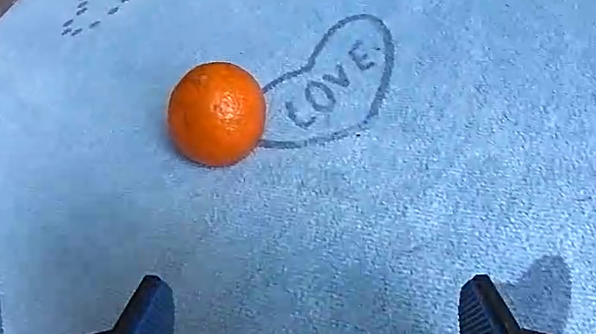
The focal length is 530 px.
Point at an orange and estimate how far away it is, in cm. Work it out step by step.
Position in the image: (216, 114)
Endpoints: (216, 62), (216, 167)
Span in pixels = 167 - 62 = 105 px
True span: about 4.0 cm
Depth = focal length * true span / span in pixels = 530 * 4.0 / 105 = 20.2 cm
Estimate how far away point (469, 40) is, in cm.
22.0
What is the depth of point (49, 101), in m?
0.27
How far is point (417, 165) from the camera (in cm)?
18.6
